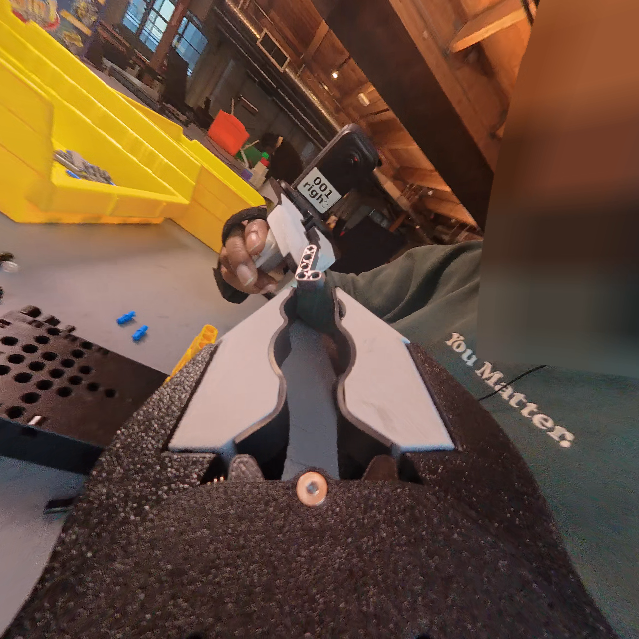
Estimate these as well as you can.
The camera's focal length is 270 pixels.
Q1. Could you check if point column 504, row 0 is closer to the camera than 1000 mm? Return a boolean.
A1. false

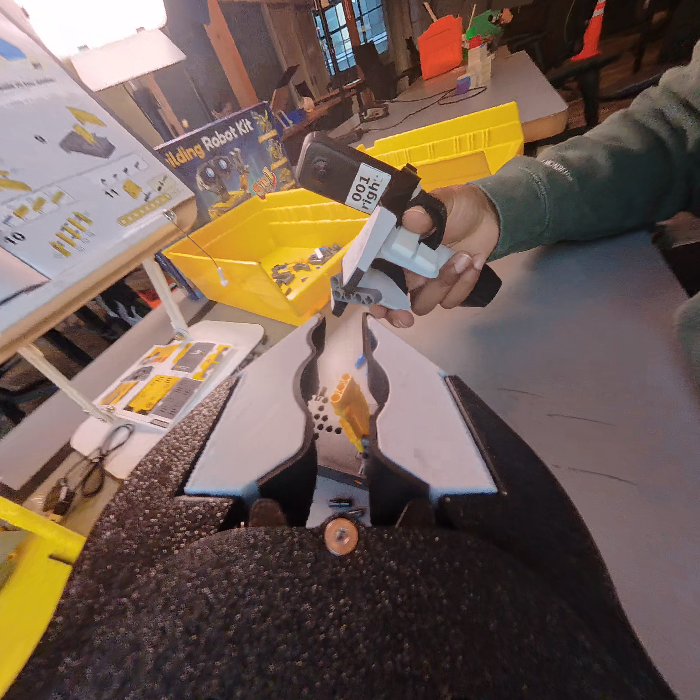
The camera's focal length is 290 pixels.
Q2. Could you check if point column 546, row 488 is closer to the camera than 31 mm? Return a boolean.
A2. false

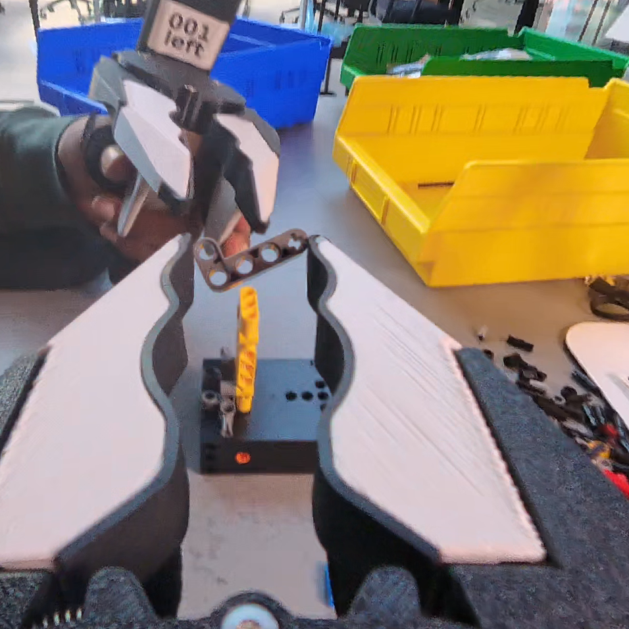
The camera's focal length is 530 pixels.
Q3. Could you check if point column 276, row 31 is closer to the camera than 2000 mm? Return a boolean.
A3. true

